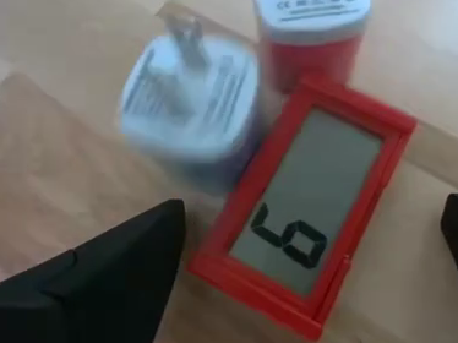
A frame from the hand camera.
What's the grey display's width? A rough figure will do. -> 0.02 m
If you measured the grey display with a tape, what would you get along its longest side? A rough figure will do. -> 0.04 m
